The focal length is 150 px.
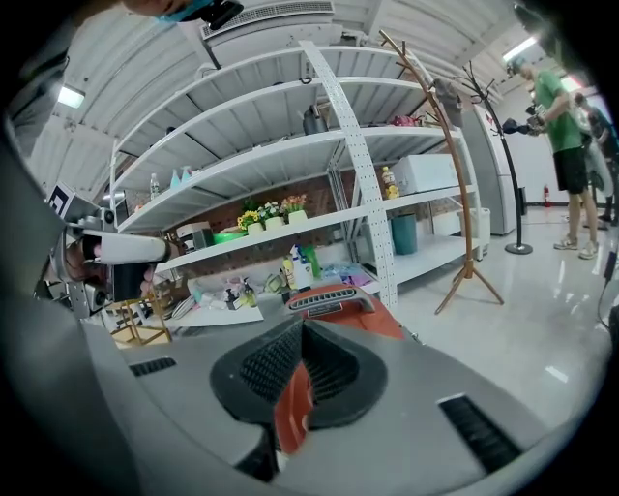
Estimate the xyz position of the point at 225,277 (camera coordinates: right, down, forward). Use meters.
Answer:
(-0.850, 0.294, 1.416)

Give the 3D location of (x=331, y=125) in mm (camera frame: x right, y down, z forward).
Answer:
(226, -1152, 1121)

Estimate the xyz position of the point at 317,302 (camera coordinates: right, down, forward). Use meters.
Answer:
(0.016, 0.077, 0.206)

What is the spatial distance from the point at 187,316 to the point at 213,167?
3.480ft

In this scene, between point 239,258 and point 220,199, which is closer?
point 220,199

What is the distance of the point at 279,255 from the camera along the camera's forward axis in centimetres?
141.5

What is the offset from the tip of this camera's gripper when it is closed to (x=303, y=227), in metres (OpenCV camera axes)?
(-0.012, -0.162, 0.609)

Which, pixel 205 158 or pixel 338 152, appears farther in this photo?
pixel 205 158

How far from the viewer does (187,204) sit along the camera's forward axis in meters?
0.97

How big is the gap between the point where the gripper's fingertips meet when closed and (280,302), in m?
0.34

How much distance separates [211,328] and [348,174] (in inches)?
71.72

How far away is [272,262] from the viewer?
139.6cm

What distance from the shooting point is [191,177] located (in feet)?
2.17

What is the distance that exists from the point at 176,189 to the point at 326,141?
2.947 ft

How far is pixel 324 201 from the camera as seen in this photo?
134.1cm

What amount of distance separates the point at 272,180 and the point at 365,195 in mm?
813

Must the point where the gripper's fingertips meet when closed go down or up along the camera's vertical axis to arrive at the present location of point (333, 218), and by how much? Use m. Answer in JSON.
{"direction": "up", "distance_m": 0.206}

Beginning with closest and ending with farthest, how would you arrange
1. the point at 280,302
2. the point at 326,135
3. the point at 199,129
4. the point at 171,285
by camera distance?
1. the point at 280,302
2. the point at 326,135
3. the point at 199,129
4. the point at 171,285

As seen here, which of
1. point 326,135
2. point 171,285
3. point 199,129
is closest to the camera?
point 326,135

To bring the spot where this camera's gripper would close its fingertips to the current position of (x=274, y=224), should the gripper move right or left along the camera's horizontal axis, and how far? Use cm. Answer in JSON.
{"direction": "left", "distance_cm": 21.1}

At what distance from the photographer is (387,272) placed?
2.480ft

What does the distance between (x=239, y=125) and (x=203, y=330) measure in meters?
1.64

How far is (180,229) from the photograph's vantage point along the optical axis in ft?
3.44

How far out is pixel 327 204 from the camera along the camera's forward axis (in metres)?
1.35

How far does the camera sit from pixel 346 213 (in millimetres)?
708

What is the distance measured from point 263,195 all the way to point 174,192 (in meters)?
0.77

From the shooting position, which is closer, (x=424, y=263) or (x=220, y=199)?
(x=424, y=263)
